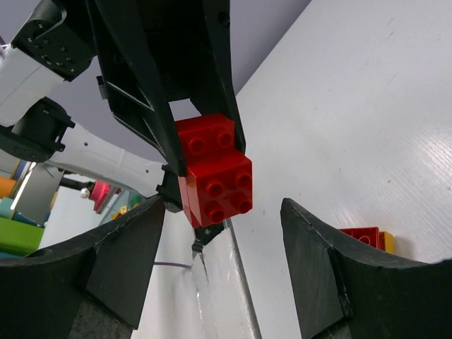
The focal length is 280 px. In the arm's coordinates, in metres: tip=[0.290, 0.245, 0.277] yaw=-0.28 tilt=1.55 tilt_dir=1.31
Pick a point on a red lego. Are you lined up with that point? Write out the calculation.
Red lego: pixel (217, 183)
Going straight down, the gripper lands at: (221, 202)
Gap right in the picture ≈ 0.008 m
Gap up in the picture ≈ 0.003 m
Picture right, in the arm's axes = (cos(yaw), sin(yaw)) = (cos(-0.28), sin(-0.28)) = (0.961, -0.276)
Picture up, in the arm's axes = (-sin(yaw), cos(yaw)) = (0.276, 0.961)
Move = gap right * picture right + gap up * picture up = 0.008 * (0.961, -0.276) + 0.003 * (0.276, 0.961) = (0.009, 0.001) m
Goal = tip + move = (0.290, 0.245) + (0.009, 0.001) = (0.299, 0.246) m
Length of the move = sqrt(0.009^2 + 0.001^2) = 0.009 m
Lined up (within 0.02 m)? 0.009 < 0.02, so yes
